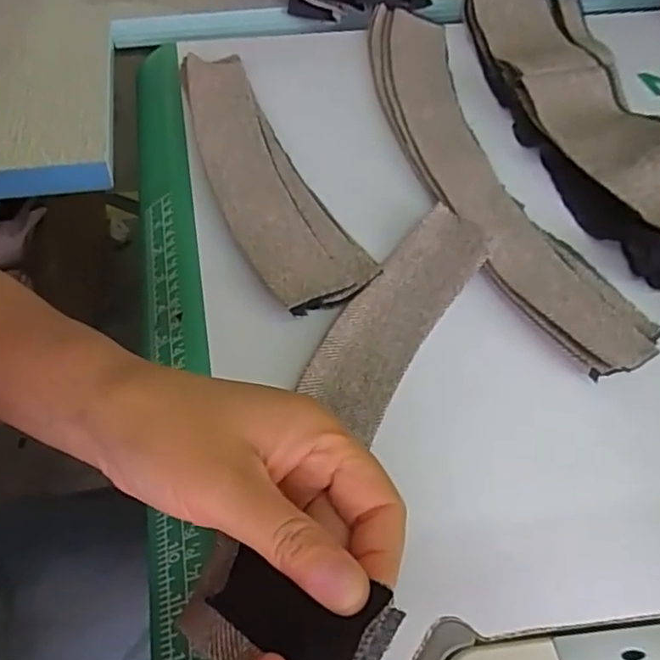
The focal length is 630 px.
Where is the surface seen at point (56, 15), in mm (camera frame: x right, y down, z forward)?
(-260, -294, 573)

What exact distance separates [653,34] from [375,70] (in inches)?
10.65

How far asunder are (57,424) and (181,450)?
79 millimetres

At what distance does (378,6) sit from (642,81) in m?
0.23

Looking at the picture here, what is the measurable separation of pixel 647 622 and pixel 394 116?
0.37 metres

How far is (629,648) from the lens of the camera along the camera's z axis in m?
0.29

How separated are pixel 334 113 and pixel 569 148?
182 millimetres

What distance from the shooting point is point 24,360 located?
10.34 inches

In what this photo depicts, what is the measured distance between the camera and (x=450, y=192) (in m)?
0.44

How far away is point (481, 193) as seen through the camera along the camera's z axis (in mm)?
444

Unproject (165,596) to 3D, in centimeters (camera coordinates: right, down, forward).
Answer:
(-7.9, 12.7, 28.6)

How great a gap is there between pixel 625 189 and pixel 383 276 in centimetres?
17.5

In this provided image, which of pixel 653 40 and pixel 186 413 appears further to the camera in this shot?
pixel 653 40

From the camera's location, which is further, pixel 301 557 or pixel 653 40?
pixel 653 40

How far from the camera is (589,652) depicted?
0.28m

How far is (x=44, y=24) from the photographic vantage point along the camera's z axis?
0.57m

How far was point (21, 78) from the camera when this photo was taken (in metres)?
0.50

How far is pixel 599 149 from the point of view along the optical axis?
0.46 meters

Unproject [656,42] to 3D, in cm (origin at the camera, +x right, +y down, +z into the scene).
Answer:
(28.2, -25.2, 61.4)

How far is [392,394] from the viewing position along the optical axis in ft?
1.15

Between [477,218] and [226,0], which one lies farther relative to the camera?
[226,0]

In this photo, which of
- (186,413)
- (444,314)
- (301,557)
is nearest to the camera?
(301,557)

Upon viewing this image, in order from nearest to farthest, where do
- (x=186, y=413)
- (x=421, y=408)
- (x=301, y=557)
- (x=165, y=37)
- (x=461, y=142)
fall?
1. (x=301, y=557)
2. (x=186, y=413)
3. (x=421, y=408)
4. (x=461, y=142)
5. (x=165, y=37)
